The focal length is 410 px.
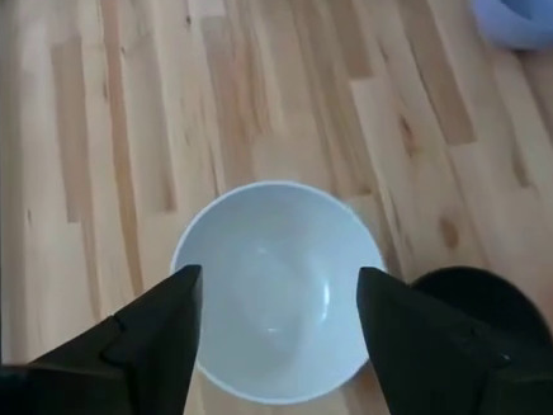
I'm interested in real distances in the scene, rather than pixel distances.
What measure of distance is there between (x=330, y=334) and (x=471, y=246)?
0.746 ft

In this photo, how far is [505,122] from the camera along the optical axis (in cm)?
51.3

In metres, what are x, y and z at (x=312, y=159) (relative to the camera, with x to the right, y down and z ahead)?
(0.040, -0.054, 0.472)

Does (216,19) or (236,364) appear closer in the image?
(236,364)

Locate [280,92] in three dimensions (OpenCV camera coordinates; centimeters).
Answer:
(0.4, -13.7, 49.4)

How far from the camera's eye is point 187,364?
8.6cm

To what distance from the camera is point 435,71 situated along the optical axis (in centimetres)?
52.6

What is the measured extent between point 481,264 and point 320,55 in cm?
30.7

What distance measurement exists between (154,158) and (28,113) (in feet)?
0.511

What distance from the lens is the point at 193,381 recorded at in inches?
15.28

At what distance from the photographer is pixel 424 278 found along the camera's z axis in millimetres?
379

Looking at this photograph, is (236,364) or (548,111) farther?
(548,111)

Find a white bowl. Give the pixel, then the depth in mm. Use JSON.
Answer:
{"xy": [278, 288], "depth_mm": 356}

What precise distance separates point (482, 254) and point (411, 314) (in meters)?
0.429

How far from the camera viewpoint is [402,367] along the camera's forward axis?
84mm

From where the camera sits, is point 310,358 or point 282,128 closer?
point 310,358

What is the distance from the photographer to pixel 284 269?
1.174 feet

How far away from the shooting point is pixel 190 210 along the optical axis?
0.438 metres
